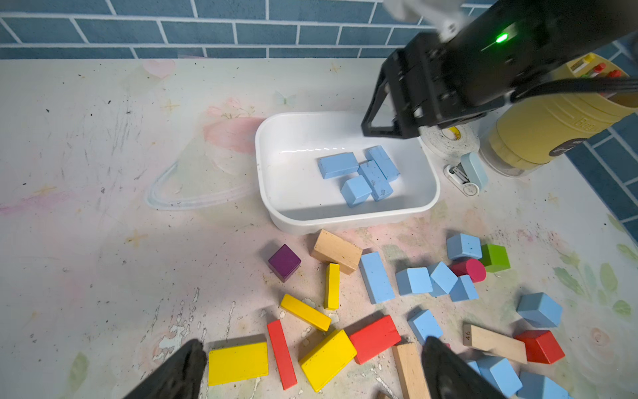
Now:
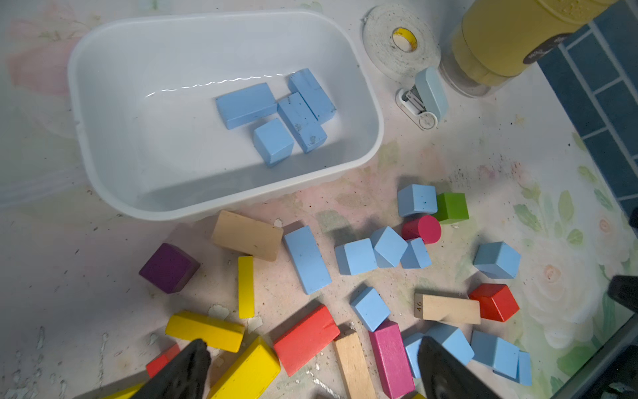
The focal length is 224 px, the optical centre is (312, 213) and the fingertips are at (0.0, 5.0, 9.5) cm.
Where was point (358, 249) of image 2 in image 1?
[418, 274]
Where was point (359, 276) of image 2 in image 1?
[415, 300]
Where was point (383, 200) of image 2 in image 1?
[435, 244]
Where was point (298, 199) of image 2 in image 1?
[369, 233]
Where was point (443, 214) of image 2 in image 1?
[487, 261]
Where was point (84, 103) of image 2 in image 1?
[260, 154]
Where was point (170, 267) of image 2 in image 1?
[288, 260]
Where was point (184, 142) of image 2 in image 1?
[296, 183]
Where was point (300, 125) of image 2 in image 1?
[374, 181]
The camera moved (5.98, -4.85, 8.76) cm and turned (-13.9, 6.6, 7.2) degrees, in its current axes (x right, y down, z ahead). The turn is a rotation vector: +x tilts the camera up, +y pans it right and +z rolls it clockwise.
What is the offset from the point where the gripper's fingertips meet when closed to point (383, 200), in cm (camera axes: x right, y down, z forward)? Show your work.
Match in image 1: (435, 244)
Lens distortion: small, but non-square pixels can throw off triangulation
Depth by eye ≈ 27.5 cm
Right of the camera ≈ 8.9 cm
Down from the camera ≈ -1.4 cm
Offset = (right, down, depth) − fingertips = (8.9, -1.4, 27.5) − (0.0, 5.0, 9.5) = (8.9, -6.4, 18.0) cm
Between the fingers? no
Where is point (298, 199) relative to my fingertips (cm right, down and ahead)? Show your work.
Match in image 1: (369, 233)
Lens distortion: small
With the camera's turn undone = (369, 233) rotated by (13.9, -6.6, -7.2) degrees = (341, 173)
Disparity in x = 341 − 298 = 43 px
Pixels from centre = 341 − 312 = 29 px
Depth = (focal length × move right − pixels from centre × move ahead) ÷ disparity = (224 × 5.98 − 29 × 8.76) ÷ 43 = (1339.52 − 254.04) ÷ 43 = 1085.48 ÷ 43 = 25.2 cm
Right of the camera ≈ -1.5 cm
Down from the camera ≈ -1.4 cm
Offset = (right, down, depth) − fingertips = (-1.5, -1.4, 25.2) − (0.0, 5.0, 9.5) = (-1.5, -6.4, 15.7) cm
Between the fingers? no
